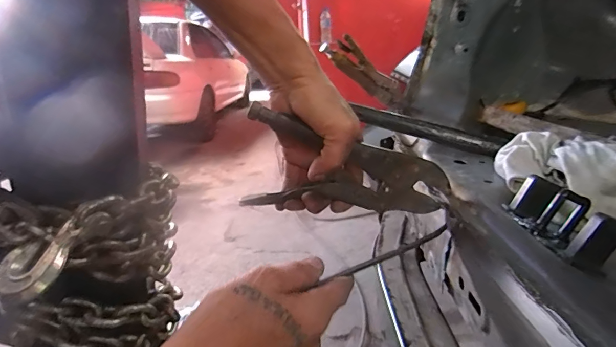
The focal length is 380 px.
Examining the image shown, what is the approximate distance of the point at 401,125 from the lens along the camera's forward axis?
55.4cm

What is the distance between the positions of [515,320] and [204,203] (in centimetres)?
245.6

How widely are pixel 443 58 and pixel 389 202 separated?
57.8 centimetres

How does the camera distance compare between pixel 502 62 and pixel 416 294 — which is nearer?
pixel 416 294

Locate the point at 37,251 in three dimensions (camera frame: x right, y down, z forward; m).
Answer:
(-0.250, 0.072, 0.353)

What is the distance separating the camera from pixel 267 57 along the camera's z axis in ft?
1.117

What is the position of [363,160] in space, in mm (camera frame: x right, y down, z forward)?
(53, -12, 365)

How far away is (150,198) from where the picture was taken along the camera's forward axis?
0.399m

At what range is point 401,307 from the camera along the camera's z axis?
40.1 cm

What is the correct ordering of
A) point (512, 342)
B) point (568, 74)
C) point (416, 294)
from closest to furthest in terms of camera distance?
point (512, 342) < point (416, 294) < point (568, 74)

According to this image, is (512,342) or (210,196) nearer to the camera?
(512,342)

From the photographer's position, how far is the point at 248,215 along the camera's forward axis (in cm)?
237.6

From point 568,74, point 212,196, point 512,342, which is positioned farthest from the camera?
point 212,196

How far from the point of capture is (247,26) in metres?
0.326

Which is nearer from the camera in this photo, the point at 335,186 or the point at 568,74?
the point at 335,186

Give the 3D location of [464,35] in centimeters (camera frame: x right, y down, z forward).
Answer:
(33.5, -29.6, 81.7)

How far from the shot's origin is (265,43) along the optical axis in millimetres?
332

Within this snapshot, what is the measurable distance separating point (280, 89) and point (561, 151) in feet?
0.935

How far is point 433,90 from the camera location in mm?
798

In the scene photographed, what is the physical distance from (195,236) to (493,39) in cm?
177.9

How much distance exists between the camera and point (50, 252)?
35.1 centimetres

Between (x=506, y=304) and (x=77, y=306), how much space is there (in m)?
0.420

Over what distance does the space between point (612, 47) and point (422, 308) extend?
883mm
